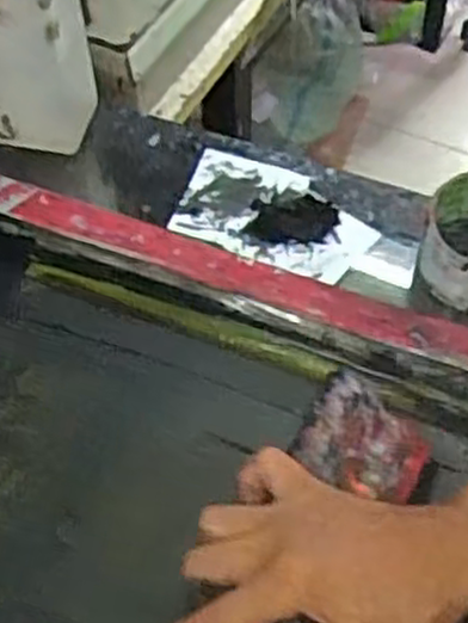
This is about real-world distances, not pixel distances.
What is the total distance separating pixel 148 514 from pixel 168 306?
14.7 cm

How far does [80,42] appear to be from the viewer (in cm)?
63.0

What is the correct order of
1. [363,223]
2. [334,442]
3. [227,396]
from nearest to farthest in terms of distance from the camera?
[334,442] → [227,396] → [363,223]

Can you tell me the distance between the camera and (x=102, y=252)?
585 millimetres

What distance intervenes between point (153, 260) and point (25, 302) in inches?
3.59

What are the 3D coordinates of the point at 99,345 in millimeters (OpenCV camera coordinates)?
(-87, 23, 569)

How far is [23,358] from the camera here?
0.565 m

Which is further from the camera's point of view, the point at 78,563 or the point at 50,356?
the point at 50,356

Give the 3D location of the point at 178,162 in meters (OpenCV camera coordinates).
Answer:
(-0.041, -0.107, 0.663)

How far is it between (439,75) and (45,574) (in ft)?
5.267

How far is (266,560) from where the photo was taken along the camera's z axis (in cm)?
39.8

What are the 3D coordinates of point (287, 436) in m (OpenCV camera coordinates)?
(0.033, 0.077, 0.536)

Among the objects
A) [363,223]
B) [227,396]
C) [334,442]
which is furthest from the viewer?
[363,223]

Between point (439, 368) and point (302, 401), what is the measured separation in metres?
0.086

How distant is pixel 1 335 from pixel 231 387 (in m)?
0.154

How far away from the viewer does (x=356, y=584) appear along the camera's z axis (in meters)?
0.379

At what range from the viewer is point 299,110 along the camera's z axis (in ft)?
4.930

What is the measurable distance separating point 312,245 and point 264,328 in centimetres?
8.3

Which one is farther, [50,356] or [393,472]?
[50,356]

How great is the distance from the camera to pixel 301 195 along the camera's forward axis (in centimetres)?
64.1

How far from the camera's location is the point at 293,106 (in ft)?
4.873

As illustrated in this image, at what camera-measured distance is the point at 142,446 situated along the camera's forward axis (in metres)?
0.530
